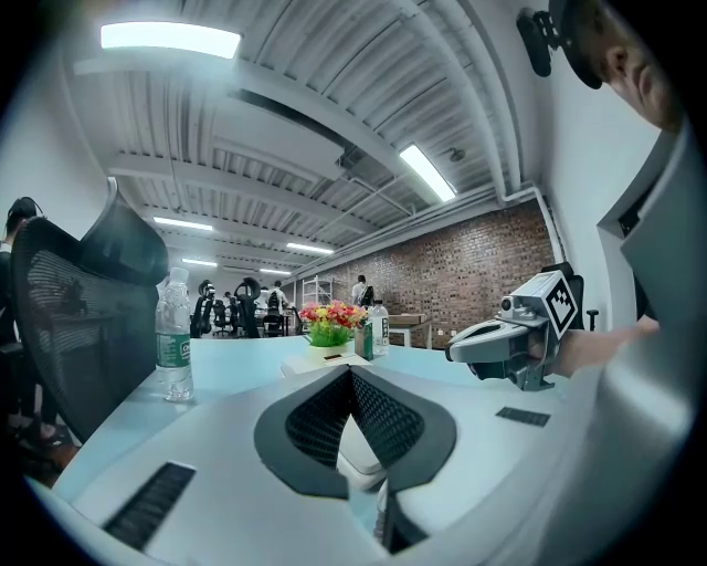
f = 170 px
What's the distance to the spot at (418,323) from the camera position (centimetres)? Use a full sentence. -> The image puts the spot at (418,323) at a depth of 149 cm.
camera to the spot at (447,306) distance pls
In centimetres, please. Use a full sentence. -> The spot at (447,306) is at a depth of 315 cm.
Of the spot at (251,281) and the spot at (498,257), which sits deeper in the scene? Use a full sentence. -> Between the spot at (251,281) and the spot at (498,257), the object deeper in the scene is the spot at (498,257).
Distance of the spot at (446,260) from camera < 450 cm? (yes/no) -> yes
